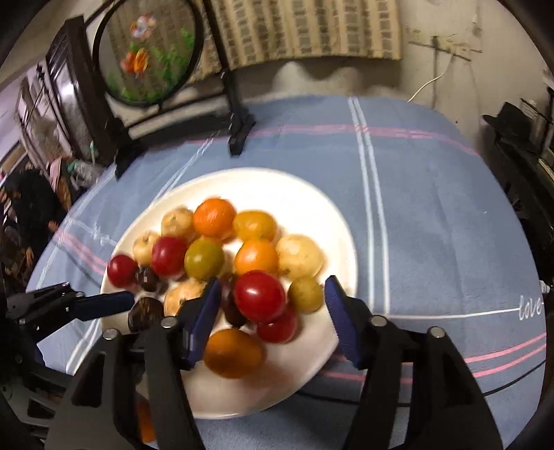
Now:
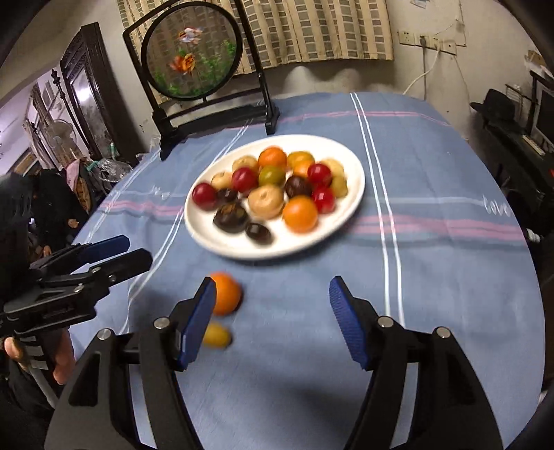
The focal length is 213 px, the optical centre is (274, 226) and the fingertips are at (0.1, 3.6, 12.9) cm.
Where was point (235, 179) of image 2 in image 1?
[156, 256]
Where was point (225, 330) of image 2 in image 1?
out of view
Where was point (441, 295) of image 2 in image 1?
out of view
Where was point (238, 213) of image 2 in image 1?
[150, 323]
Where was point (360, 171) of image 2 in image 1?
[350, 258]
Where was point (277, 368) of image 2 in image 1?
out of view
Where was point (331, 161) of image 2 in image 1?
[299, 243]
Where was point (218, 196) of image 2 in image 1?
[136, 278]
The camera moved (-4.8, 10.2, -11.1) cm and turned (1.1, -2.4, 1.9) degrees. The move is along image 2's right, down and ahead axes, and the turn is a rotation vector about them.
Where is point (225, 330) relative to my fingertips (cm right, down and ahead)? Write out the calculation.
Same point in image 1: out of view, so can't triangulate
Depth: about 17.9 cm
Right of the camera: about -4.6 cm
Down from the camera: about 9.8 cm
Offset = (right, down, depth) - fingertips = (-4.6, 9.8, 17.9) - (0.1, 3.6, 12.9) = (-4.7, 6.2, 5.0) cm
If I closed now, would that point be between the fingertips? no
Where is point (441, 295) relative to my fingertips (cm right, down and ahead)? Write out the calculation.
Same point in image 1: out of view, so can't triangulate
Depth: about 14.9 cm
Right of the camera: about 16.0 cm
Down from the camera: about 6.7 cm
Offset = (right, down, depth) - fingertips = (16.0, 6.7, 14.9) - (0.1, 3.6, 12.9) = (15.9, 3.1, 2.0) cm
If I closed now, would that point be between the fingertips? no
